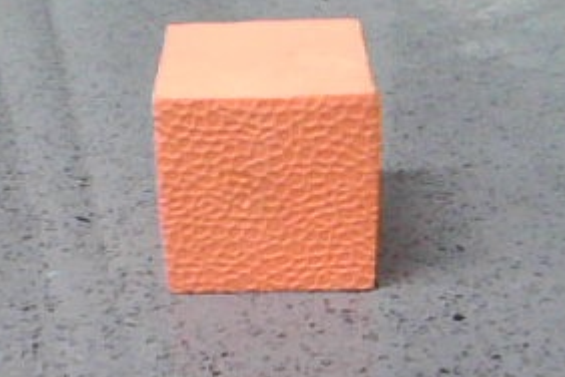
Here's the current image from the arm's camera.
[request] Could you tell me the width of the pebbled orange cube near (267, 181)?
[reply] 5.9 cm.
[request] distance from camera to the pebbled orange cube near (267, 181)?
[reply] 26.2 cm.
